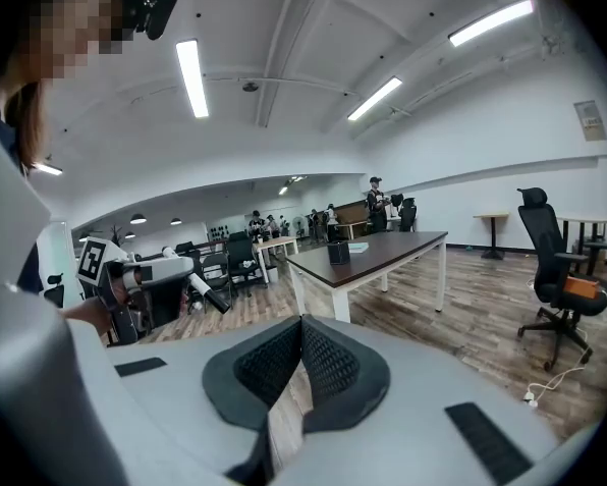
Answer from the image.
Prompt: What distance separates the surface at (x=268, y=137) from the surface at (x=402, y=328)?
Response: Taking depth into account, the surface at (x=268, y=137) and the surface at (x=402, y=328) are 4.11 m apart.

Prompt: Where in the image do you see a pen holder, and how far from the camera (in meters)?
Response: (x=337, y=251), 0.82 m

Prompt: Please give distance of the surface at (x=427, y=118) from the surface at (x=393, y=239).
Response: Straight-line distance, the surface at (x=427, y=118) to the surface at (x=393, y=239): 3.37 m.

